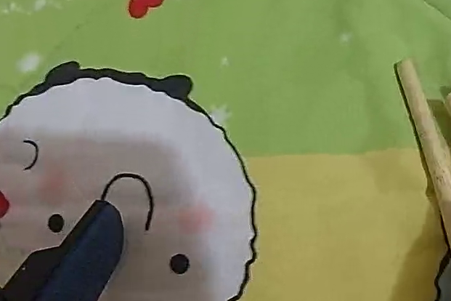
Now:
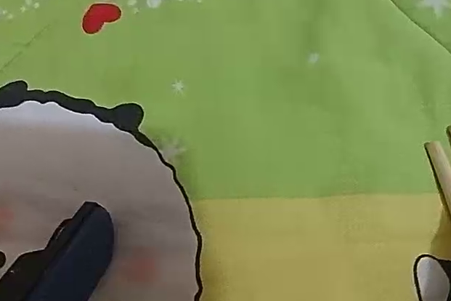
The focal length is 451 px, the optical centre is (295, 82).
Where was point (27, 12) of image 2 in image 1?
[72, 1]
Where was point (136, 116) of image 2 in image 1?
[185, 86]
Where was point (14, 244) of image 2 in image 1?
[72, 207]
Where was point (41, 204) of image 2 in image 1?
[97, 169]
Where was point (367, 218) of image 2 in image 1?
[397, 169]
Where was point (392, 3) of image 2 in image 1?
out of view
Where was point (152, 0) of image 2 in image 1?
out of view
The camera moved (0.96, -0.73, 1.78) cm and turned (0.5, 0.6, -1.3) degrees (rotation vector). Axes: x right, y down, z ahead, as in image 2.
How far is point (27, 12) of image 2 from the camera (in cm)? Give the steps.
Match in image 1: (72, 1)
Lens distortion: too large to triangulate
Estimated depth ≈ 14.5 cm
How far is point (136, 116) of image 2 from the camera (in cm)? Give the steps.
Match in image 1: (185, 86)
Lens distortion: too large to triangulate
Estimated depth ≈ 12.4 cm
